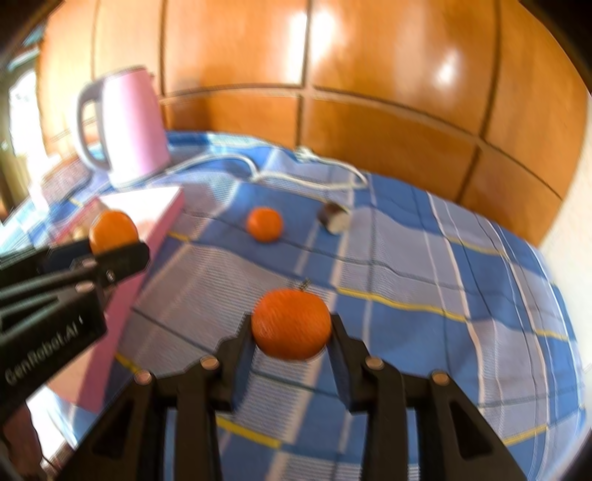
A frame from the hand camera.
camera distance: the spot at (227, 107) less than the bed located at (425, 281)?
nope
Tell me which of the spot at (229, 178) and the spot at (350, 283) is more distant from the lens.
the spot at (229, 178)
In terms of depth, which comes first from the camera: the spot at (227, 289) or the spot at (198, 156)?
the spot at (227, 289)
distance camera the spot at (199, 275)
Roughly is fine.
219 millimeters
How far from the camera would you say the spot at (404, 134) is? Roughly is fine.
369 millimeters
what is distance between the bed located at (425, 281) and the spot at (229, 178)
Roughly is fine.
312 millimeters
